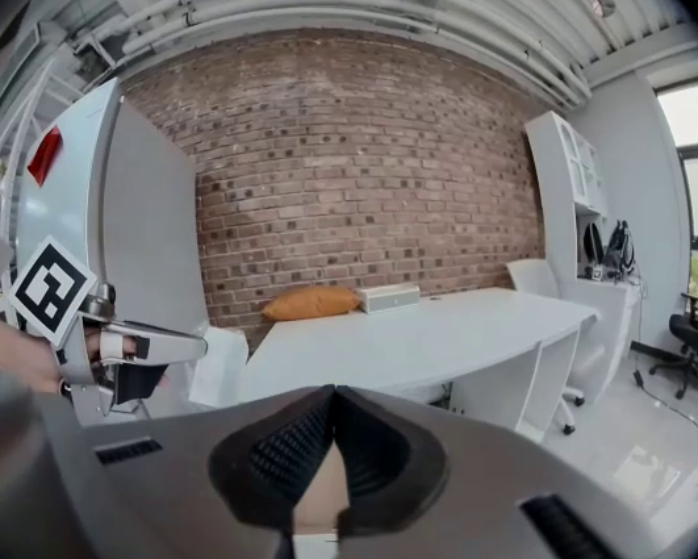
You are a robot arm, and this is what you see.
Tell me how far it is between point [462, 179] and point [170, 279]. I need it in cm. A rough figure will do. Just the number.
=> 144
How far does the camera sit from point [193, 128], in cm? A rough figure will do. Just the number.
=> 71
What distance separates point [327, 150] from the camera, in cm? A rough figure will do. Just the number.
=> 85
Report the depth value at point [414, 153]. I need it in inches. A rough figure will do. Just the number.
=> 37
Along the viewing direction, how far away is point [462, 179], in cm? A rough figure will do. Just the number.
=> 99
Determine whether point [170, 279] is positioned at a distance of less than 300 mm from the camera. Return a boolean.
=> false
